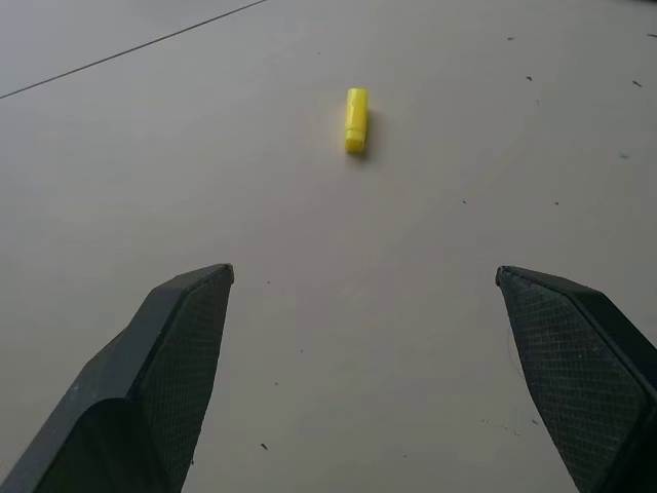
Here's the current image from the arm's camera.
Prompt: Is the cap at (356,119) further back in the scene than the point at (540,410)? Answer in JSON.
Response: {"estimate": true}

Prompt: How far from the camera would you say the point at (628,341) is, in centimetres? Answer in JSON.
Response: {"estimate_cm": 6.6}

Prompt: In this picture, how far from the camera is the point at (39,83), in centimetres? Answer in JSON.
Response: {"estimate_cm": 21.9}

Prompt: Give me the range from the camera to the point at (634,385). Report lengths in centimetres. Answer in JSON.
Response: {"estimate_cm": 6.1}

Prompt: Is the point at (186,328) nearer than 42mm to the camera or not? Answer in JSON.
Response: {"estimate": false}

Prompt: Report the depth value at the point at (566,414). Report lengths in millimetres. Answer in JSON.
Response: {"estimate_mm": 73}

